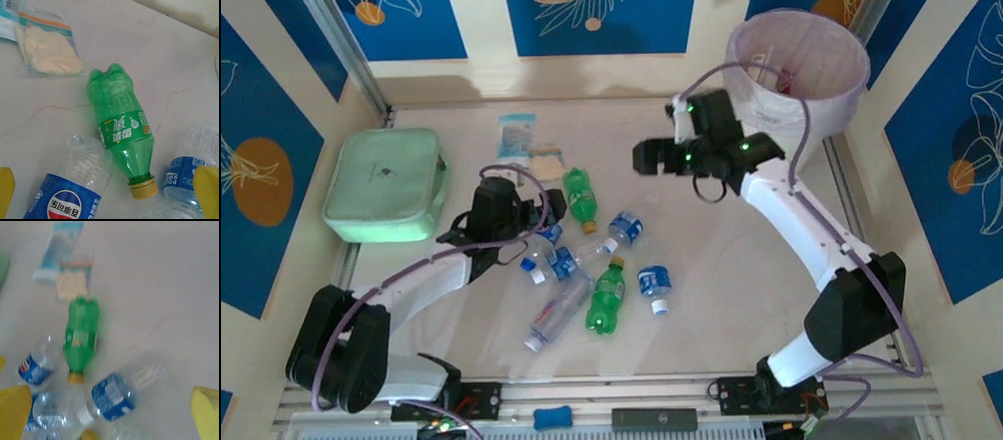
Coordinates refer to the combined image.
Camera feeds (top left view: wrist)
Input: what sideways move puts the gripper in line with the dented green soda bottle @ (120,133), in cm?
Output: Roughly 2.0 centimetres to the right for the dented green soda bottle @ (120,133).
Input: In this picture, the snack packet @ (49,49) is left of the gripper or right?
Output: From what I can see, left.
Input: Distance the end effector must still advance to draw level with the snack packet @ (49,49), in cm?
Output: About 18.2 centimetres, forward only.
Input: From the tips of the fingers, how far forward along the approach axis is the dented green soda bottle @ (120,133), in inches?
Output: Close to 3.7 inches.
